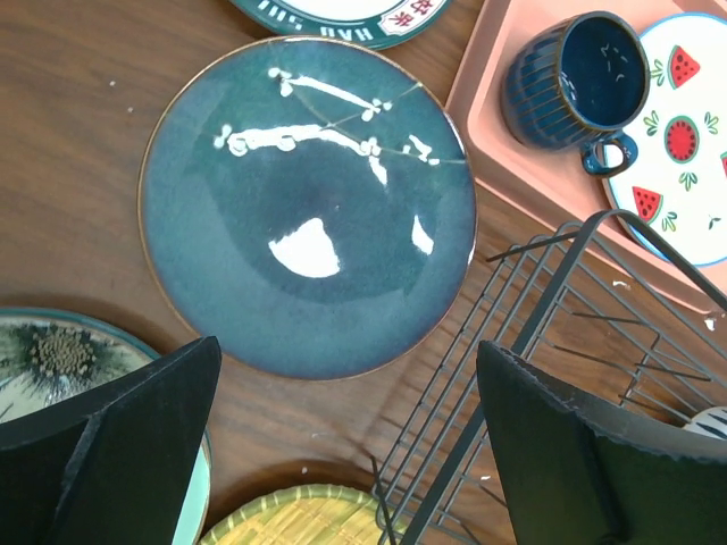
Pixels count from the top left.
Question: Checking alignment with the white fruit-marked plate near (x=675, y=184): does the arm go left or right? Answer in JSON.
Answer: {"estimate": "right"}

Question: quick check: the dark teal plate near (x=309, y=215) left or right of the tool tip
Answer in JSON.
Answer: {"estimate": "left"}

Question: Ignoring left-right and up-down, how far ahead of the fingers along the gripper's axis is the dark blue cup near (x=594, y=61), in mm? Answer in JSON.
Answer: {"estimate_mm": 242}

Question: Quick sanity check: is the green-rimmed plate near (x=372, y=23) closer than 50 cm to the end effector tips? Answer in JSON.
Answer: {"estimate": true}

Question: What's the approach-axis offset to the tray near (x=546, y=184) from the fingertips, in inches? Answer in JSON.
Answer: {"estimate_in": 7.8}

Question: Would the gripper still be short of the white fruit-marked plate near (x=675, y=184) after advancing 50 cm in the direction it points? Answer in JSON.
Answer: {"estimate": false}

